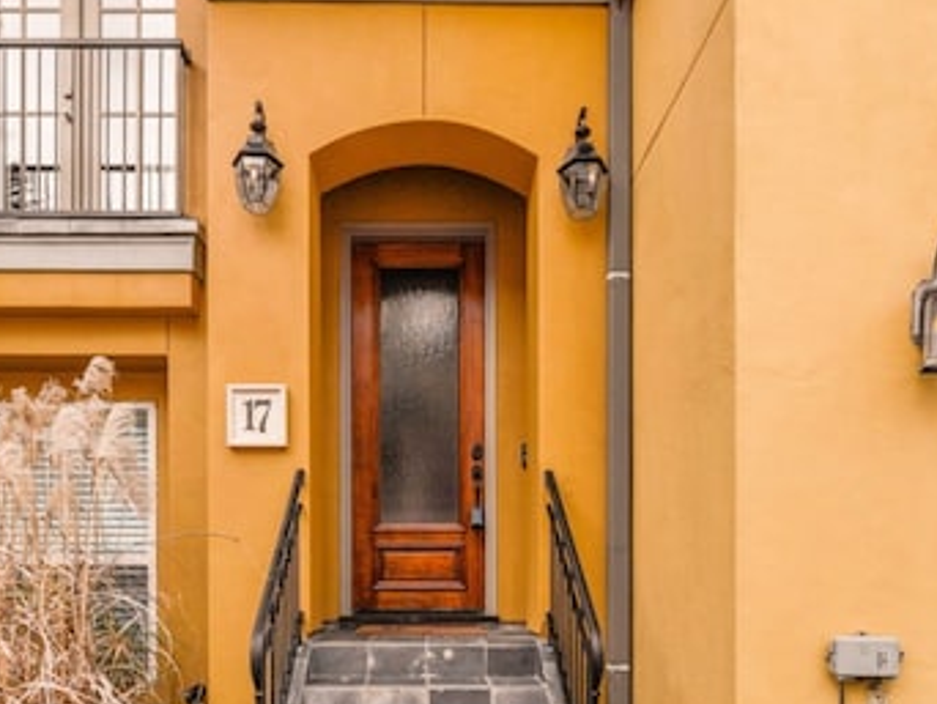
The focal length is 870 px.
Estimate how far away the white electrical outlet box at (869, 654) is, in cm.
291.2
